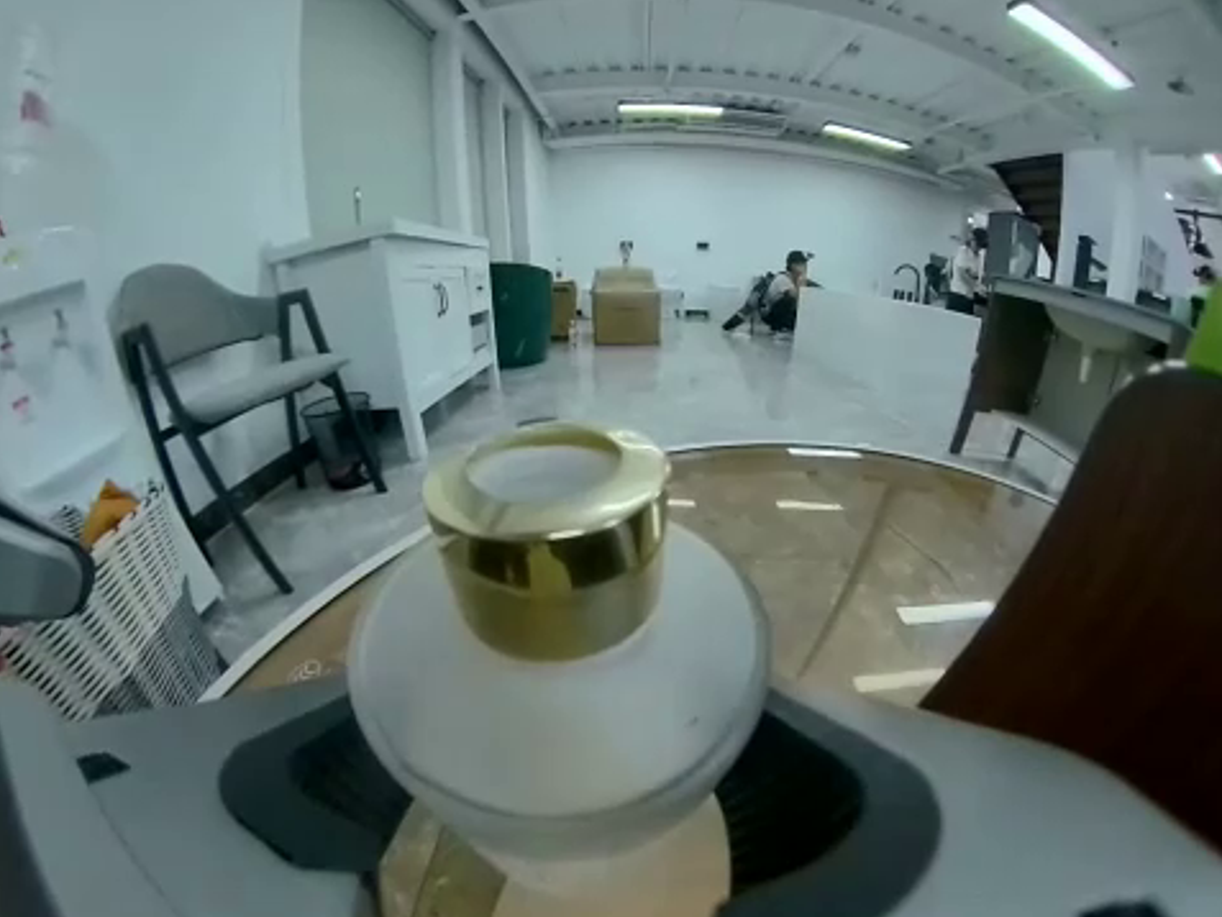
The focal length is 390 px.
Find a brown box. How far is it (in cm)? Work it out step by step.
Pixel: (626, 295)
Edge pixels: (593, 306), (659, 306)
Span in pixels = 659 − 593 = 66 px
Actual span ≈ 56.3 cm
Depth = focal length × actual span / span in pixels = 390 × 56.3 / 66 = 332.7 cm
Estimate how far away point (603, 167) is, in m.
4.482
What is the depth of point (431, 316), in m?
1.342
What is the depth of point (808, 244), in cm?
453.7
